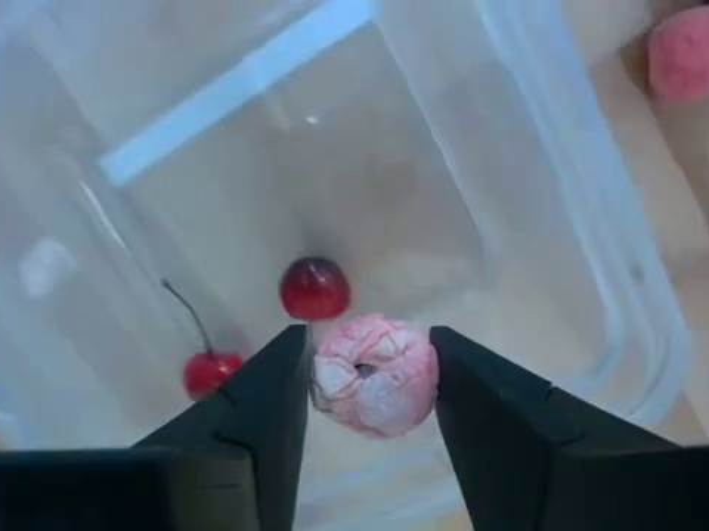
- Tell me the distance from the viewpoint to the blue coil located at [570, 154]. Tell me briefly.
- I don't see any blue coil in this image.
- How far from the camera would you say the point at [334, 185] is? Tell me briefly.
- I'd say 17.4 cm.
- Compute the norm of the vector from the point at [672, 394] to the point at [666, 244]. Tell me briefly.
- About 6.1 cm.
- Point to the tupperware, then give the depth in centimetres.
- [573, 221], 17.5 cm
